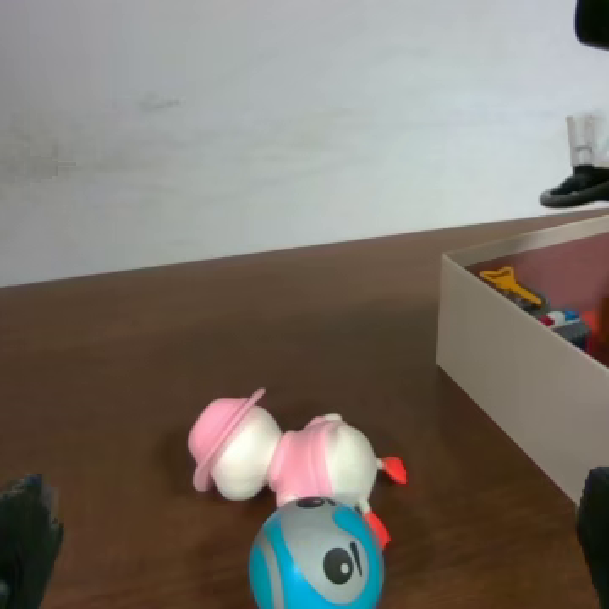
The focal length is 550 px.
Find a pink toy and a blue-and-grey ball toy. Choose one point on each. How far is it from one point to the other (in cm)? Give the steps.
Pink toy: pixel (315, 462), depth ≈ 28.4 cm
Blue-and-grey ball toy: pixel (315, 552), depth ≈ 21.9 cm
Gap across the image ≈ 1.8 cm
Depth gap = 28.4 - 21.9 = 6.5 cm
Distance = √(gap across the image² + depth gap²) = √(1.8² + 6.5²) = 6.7 cm
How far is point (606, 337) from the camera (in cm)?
36.1
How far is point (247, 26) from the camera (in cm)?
52.5
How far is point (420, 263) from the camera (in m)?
0.58
